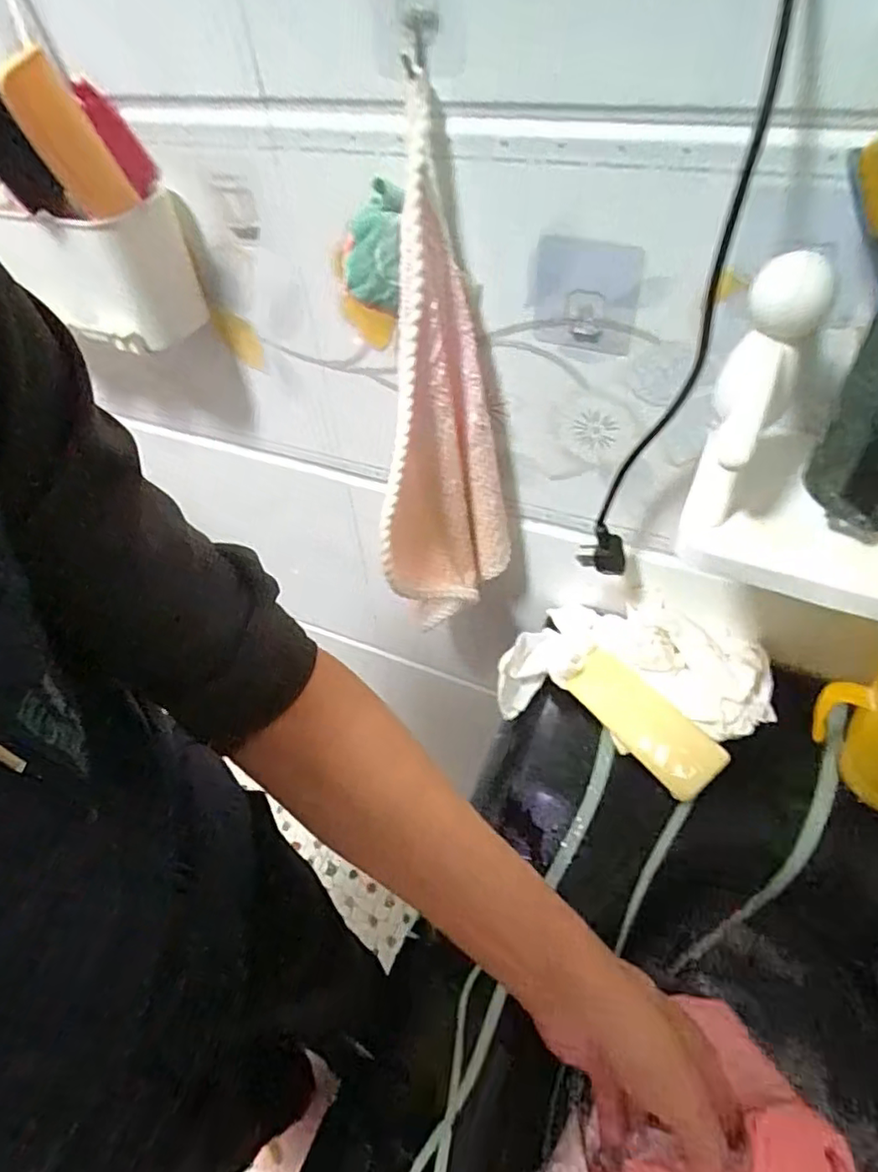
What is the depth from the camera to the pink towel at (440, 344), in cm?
46.0
